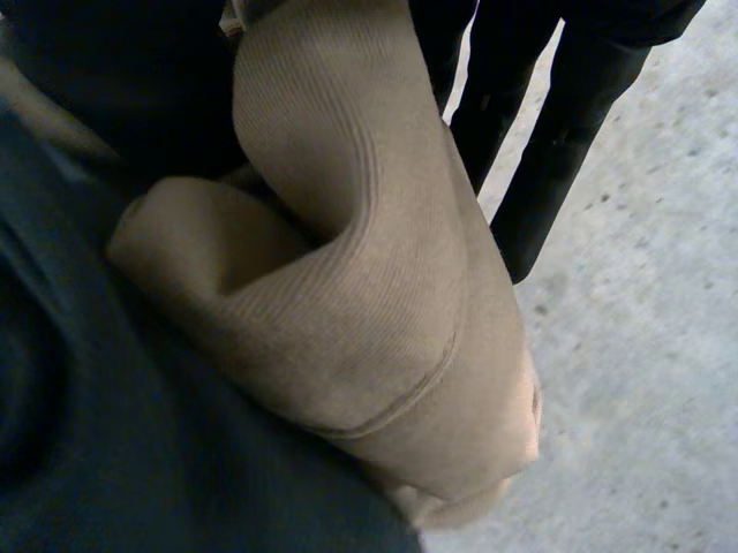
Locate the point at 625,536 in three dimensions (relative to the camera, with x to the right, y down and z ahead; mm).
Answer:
(261, 264, 450)

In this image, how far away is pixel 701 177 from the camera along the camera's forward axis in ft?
1.61

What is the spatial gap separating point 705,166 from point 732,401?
0.820ft

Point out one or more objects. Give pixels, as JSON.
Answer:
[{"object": "beige cloth", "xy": [381, 289]}]

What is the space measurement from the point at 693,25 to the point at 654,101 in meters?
0.10

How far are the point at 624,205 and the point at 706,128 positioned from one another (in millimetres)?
128

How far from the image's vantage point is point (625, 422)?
464 millimetres

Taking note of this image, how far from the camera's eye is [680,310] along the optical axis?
474 millimetres

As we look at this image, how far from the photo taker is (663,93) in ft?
1.65

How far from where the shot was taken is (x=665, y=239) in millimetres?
484

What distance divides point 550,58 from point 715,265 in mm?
289

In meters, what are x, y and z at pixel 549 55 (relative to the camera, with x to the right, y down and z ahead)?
(0.211, -0.249, 0.517)

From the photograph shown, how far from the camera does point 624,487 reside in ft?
1.50

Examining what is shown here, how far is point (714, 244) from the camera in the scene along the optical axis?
480 millimetres

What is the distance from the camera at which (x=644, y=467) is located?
45.7 cm
